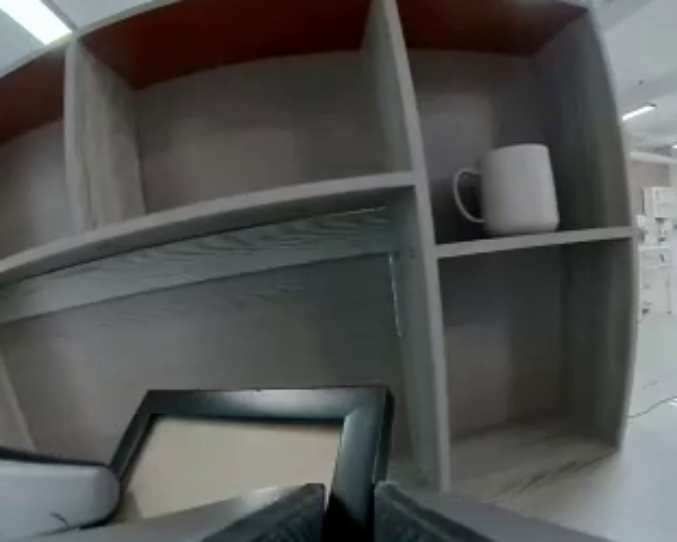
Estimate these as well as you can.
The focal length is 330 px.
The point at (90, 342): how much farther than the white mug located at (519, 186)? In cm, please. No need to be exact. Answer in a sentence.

The gap is 8 cm.

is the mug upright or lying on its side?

it's upright

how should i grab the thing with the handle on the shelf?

grip it gently by the handle or around its body and lift it clear of the shelf before pulling it out.

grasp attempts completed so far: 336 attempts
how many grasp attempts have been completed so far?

336 attempts

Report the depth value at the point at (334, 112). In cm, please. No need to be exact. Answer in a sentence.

The depth is 40 cm.

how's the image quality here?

it's a bit soft and low-res, with dim, greyish lighting inside the shelves and wide-angle distortion.

